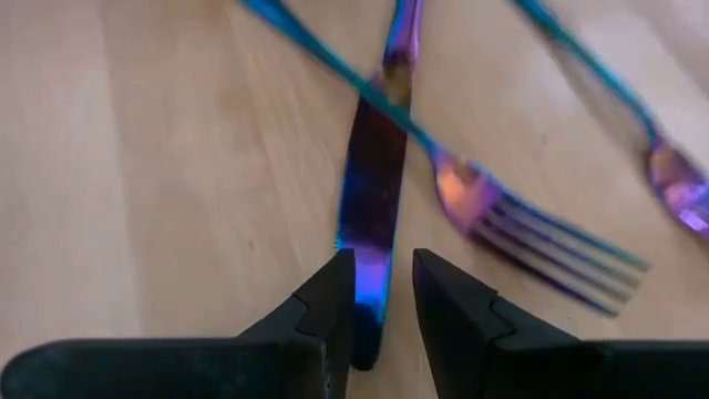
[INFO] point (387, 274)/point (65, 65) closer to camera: point (387, 274)
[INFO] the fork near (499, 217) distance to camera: 0.126m
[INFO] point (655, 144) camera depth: 0.144m
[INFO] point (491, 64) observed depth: 0.156m
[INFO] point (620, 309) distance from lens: 0.120m
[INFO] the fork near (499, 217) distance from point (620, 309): 0.050m
